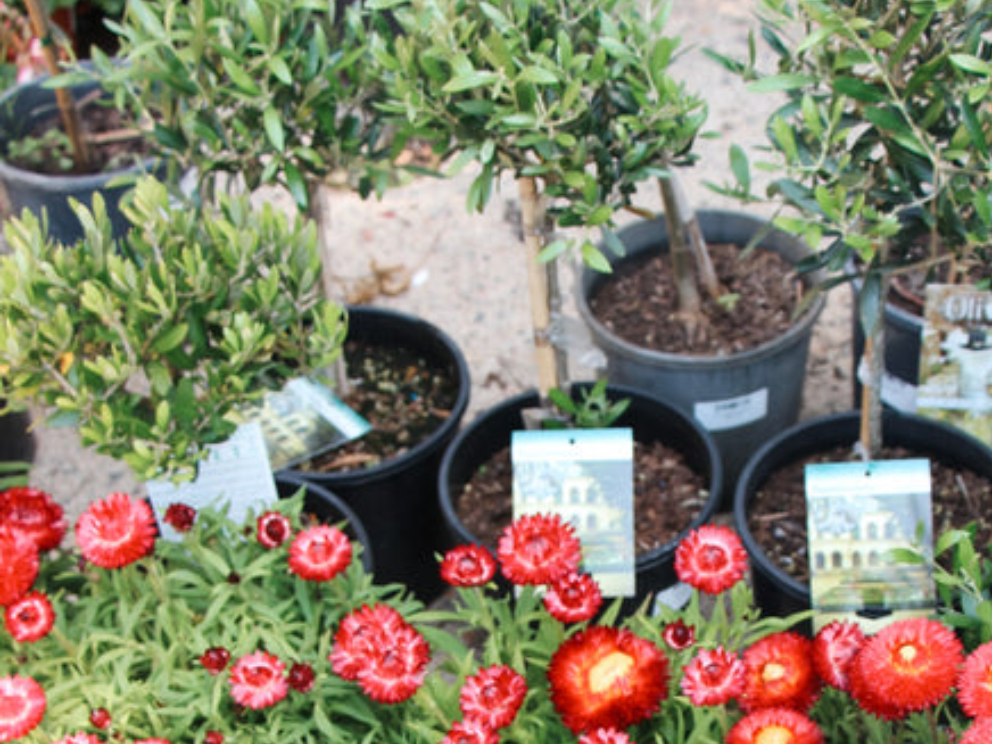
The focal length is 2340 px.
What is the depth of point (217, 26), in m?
1.75
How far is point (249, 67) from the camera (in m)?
1.75
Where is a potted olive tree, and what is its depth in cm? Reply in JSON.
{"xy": [301, 130], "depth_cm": 183.4}
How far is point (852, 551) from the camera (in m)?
1.71
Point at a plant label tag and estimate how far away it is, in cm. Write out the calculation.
Position in the image: (870, 540)
Opposite edges: (870, 460), (870, 629)
Apparent span = 629 − 460 = 169 px
Actual span ≈ 12.3 cm
Distance from the camera = focal length × actual span / apparent span = 2340 × 12.3 / 169 = 170.3 cm
